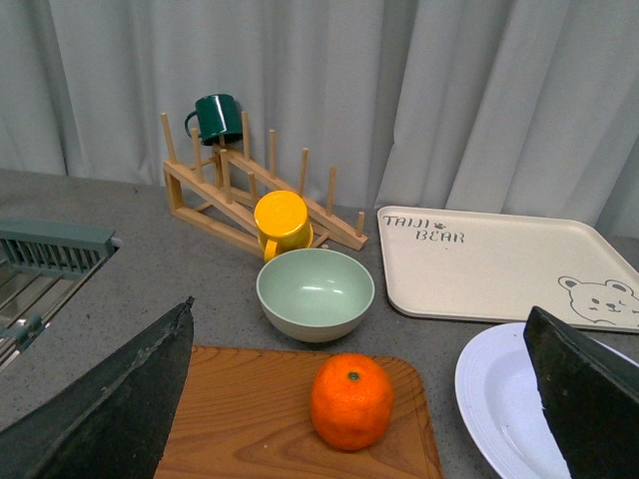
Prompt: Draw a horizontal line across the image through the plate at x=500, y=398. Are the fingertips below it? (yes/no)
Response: No.

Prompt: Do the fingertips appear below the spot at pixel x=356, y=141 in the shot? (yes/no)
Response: Yes.

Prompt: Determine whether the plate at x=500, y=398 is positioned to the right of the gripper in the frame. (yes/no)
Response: Yes.

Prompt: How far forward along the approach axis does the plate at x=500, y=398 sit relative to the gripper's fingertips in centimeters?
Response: 18.7 cm.

